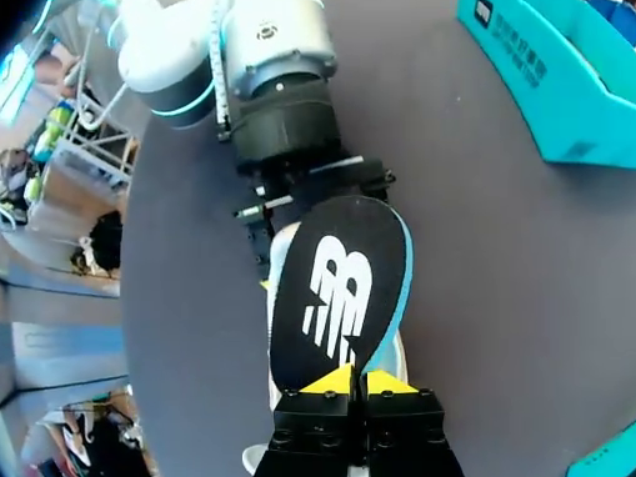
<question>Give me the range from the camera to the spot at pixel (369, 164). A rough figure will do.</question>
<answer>19 cm</answer>
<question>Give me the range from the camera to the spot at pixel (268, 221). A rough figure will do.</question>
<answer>22 cm</answer>
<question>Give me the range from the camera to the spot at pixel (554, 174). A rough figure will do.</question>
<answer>22 cm</answer>
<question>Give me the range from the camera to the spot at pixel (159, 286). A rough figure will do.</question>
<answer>32 cm</answer>
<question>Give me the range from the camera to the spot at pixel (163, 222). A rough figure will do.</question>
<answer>35 cm</answer>
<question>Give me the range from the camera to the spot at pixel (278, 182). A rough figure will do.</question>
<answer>19 cm</answer>
